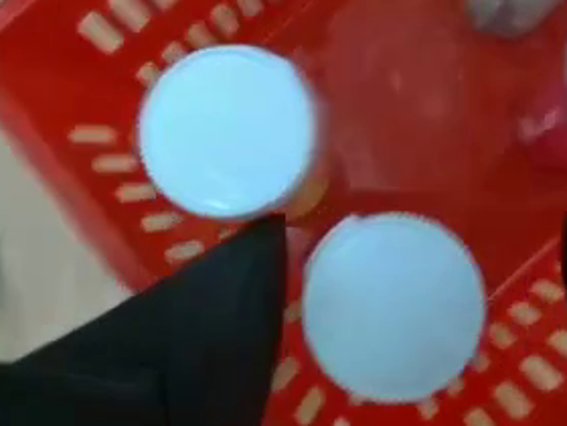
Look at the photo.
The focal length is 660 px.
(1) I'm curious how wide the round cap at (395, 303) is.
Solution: 0.027 m
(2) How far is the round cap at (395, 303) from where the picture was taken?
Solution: 0.099 m
